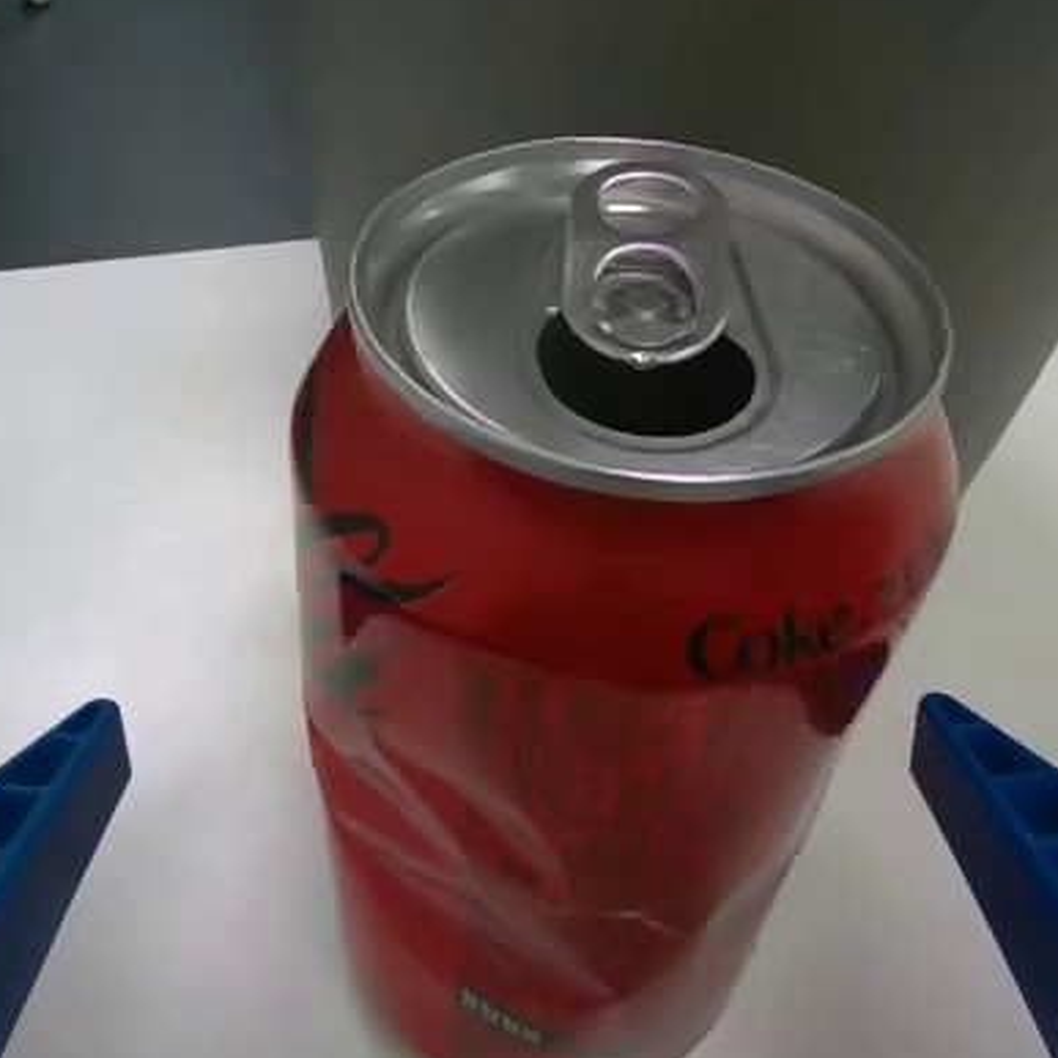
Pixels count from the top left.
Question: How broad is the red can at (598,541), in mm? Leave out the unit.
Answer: 55

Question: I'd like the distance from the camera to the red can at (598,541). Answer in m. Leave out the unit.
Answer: 0.082

